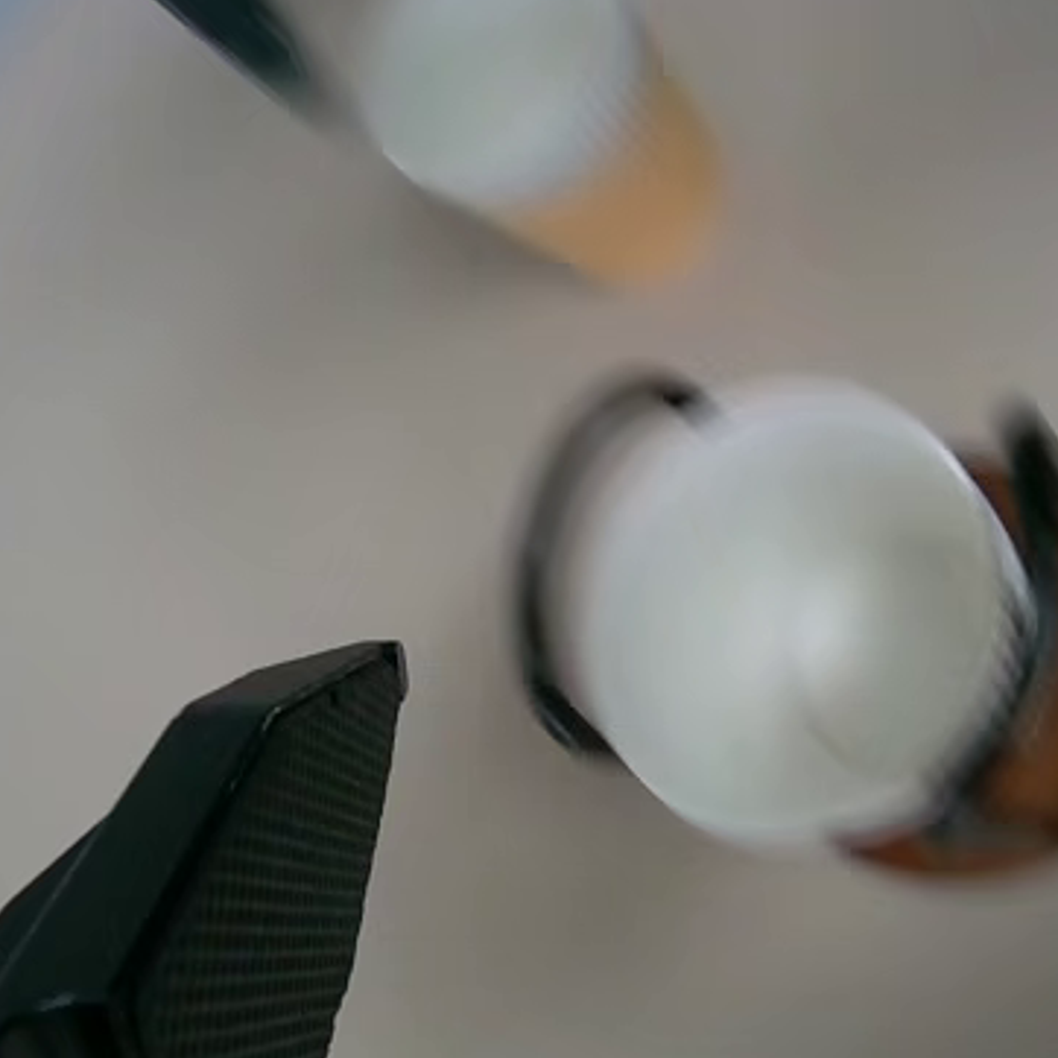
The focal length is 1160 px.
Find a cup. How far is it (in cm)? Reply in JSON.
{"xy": [518, 92], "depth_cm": 25.9}
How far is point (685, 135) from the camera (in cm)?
30.2
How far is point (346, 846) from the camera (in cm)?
8.7
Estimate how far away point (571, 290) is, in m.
0.338
